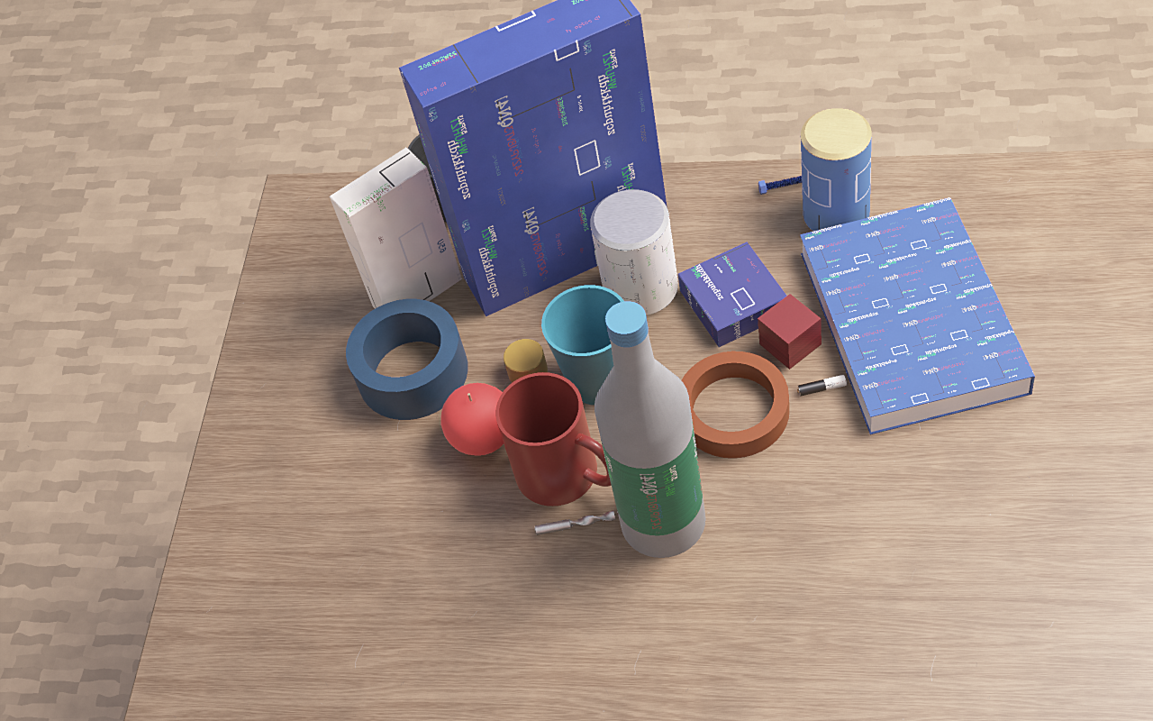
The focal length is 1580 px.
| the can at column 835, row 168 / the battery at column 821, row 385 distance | 0.20m |
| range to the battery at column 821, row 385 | 1.45m |
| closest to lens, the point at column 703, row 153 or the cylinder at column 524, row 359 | the cylinder at column 524, row 359 |
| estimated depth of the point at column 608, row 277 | 1.50m |
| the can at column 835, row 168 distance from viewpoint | 1.48m |
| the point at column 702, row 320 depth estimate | 1.52m |
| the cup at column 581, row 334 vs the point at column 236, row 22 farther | the point at column 236, row 22 |
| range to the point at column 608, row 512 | 1.41m |
